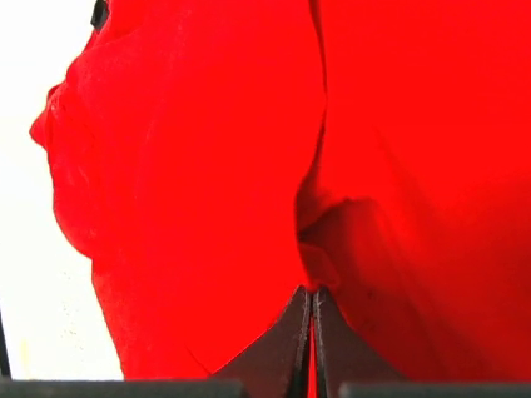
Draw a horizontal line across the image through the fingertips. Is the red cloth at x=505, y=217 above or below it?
above
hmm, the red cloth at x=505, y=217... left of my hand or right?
right
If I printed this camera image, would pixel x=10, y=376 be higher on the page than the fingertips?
no
